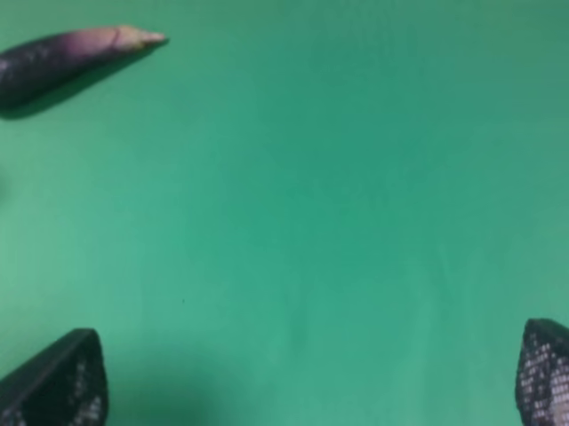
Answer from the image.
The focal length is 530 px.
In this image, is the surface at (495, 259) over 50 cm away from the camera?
Nope
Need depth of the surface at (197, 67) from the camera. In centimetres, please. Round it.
Close to 51 cm.
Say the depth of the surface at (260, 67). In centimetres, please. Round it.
The depth is 50 cm.
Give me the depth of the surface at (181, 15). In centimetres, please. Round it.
About 54 cm from the camera.
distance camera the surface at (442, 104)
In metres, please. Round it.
Estimated at 0.46 m.
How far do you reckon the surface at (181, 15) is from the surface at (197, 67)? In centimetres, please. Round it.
roughly 7 cm
